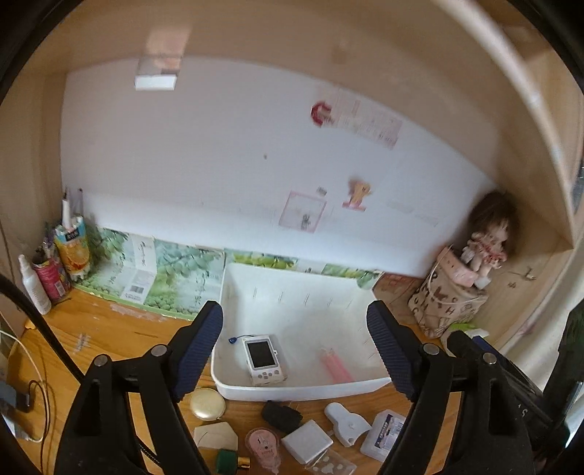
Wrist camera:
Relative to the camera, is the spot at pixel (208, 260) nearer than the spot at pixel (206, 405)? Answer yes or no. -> No
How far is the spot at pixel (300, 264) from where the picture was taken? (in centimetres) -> 47.5 cm from the camera.
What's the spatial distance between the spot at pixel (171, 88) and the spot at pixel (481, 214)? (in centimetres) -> Estimated: 72.6 cm.
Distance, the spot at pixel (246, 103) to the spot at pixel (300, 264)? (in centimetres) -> Somewhere around 33.0 cm.
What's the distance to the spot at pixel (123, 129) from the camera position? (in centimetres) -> I'd estimate 27.1 cm.
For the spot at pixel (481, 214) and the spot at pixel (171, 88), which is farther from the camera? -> The spot at pixel (481, 214), I'd say.
